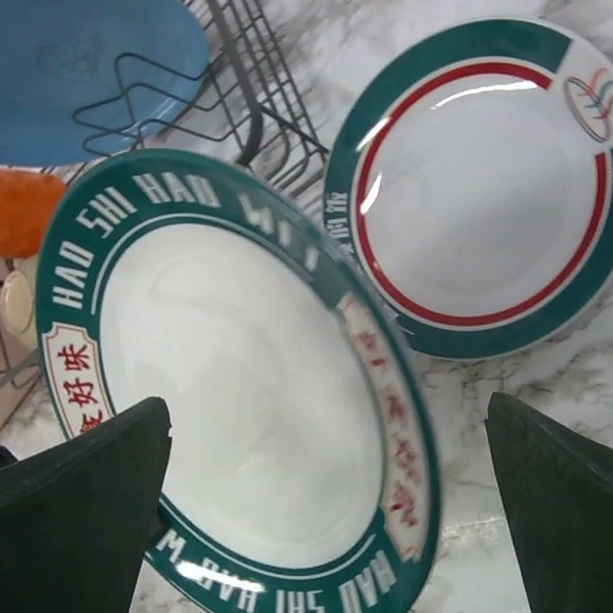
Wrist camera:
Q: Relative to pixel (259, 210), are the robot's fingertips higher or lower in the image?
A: lower
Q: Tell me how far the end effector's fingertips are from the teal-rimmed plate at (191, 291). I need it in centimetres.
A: 8.5 cm
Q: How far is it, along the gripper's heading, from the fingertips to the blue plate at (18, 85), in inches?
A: 11.2 in
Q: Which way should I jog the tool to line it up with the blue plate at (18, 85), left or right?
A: left
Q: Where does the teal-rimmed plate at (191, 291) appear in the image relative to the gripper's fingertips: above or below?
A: above
